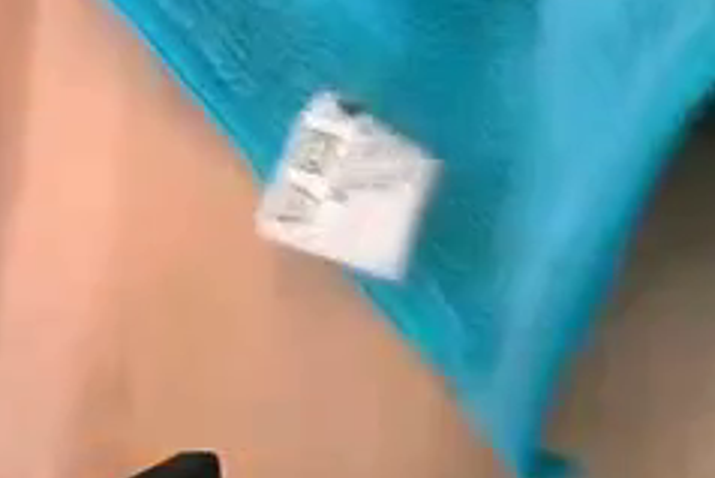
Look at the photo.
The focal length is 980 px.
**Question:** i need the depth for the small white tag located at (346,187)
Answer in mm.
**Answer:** around 129 mm

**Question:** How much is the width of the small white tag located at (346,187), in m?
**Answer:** around 0.02 m

